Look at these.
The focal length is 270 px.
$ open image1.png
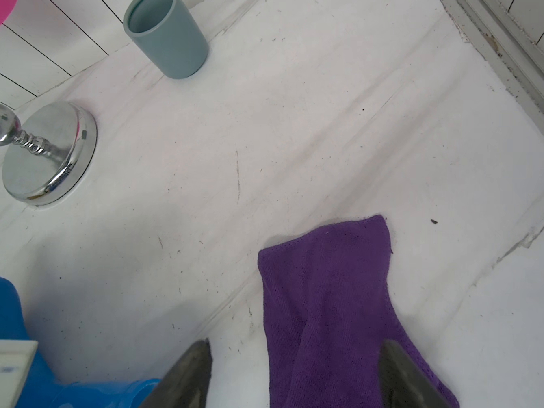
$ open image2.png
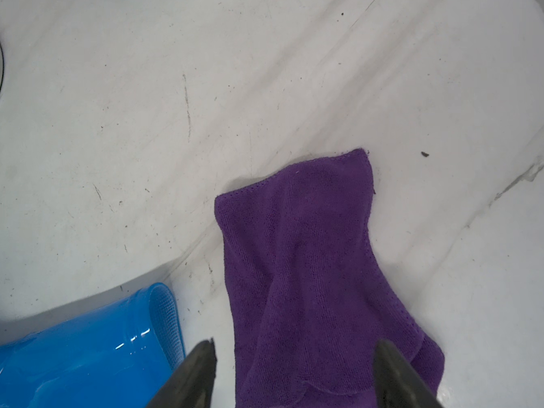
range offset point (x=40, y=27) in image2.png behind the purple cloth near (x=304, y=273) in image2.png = 13 centimetres
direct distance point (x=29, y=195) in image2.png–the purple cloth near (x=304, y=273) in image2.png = 28 centimetres
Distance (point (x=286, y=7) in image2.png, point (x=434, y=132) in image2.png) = 16 centimetres
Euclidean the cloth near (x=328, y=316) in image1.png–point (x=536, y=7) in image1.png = 34 centimetres
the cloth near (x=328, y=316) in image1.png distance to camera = 22 centimetres
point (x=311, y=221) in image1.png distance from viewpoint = 27 centimetres
